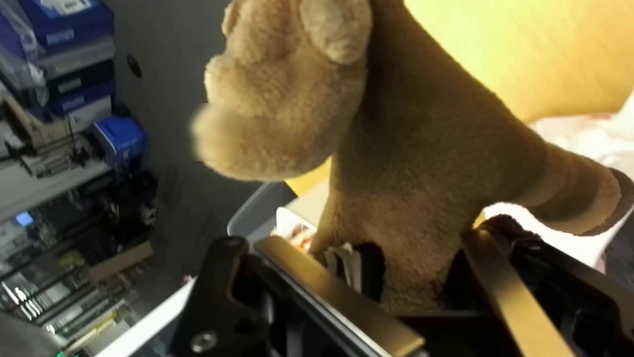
more distant of the moose near (431,139) / the point at (207,210):
point at (207,210)
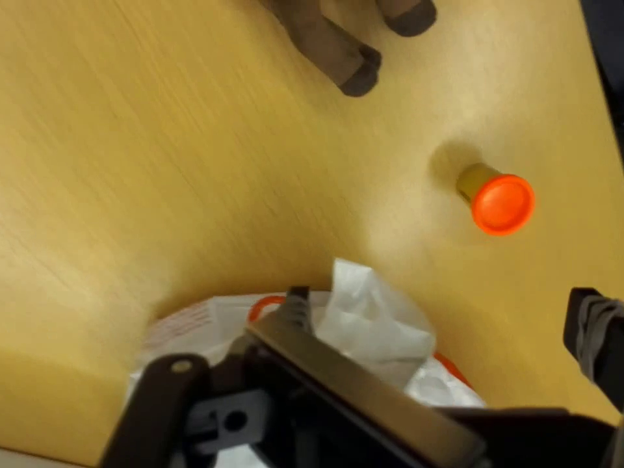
more distant of the point at (604,259) / the point at (227,137):
point at (604,259)
